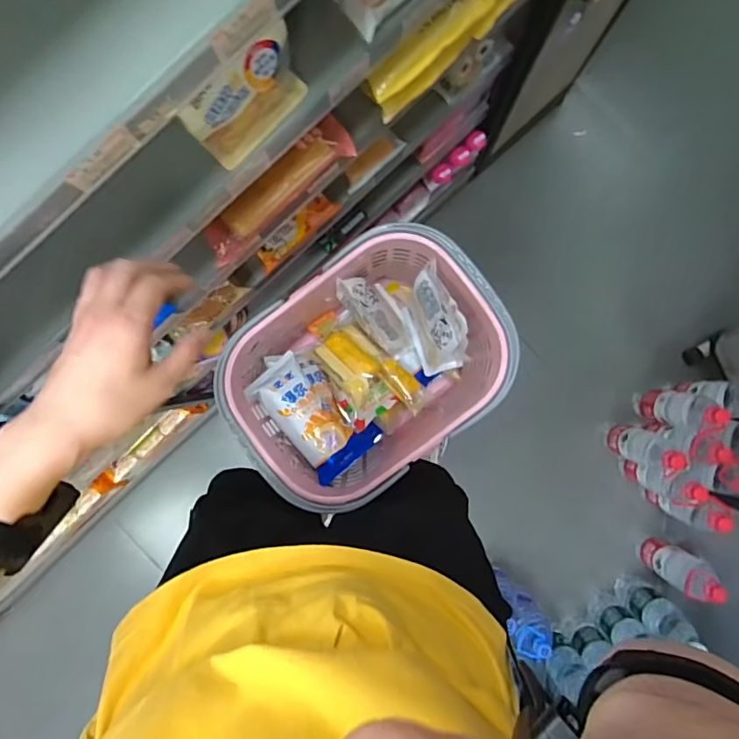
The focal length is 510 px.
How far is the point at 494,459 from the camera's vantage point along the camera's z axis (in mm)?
1783

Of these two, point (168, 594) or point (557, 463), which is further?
point (557, 463)

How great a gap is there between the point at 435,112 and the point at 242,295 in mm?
459

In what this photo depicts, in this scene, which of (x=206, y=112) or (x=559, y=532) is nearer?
(x=206, y=112)

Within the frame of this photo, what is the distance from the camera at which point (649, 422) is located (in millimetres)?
1381

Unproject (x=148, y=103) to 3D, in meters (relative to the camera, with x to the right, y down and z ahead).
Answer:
(-0.156, -0.188, 0.362)

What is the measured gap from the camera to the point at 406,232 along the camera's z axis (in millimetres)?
753

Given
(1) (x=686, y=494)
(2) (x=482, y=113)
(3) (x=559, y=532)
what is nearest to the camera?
(2) (x=482, y=113)

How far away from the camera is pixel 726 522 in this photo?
1129 millimetres

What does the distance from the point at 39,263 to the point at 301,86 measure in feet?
1.100

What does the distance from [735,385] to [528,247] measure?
73.4 cm

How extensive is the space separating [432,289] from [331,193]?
250 mm

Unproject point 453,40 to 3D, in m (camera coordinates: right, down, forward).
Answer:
(0.104, -0.404, 0.629)

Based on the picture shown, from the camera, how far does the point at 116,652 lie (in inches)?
17.47

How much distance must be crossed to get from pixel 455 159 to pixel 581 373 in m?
0.837

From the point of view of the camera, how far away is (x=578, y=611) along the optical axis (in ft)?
4.991

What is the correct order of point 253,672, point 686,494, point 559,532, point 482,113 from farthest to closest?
point 559,532 > point 686,494 > point 482,113 > point 253,672

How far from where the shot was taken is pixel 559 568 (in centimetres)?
159.6

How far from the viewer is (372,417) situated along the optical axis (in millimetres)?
895

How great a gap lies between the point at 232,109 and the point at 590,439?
1467 mm

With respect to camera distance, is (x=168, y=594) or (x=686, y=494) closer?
(x=168, y=594)

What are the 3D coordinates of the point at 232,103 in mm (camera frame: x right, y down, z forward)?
(-119, -231, 446)

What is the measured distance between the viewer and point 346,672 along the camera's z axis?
1.070 ft
